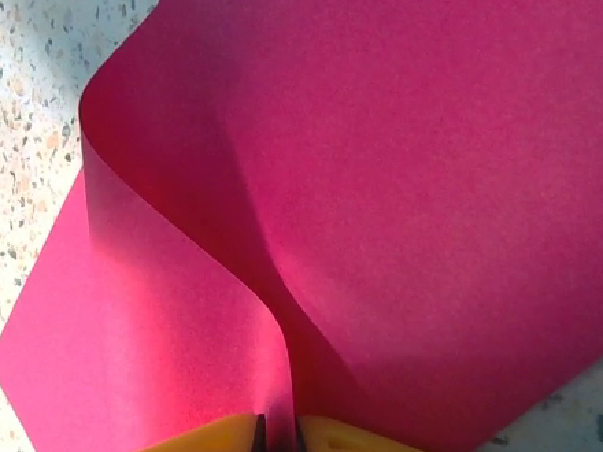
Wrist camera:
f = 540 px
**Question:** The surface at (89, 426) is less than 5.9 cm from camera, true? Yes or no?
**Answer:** No.

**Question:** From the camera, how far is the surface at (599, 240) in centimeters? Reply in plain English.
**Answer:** It's about 6.7 cm away.

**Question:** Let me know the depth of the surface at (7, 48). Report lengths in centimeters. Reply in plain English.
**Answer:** Around 13.6 cm.

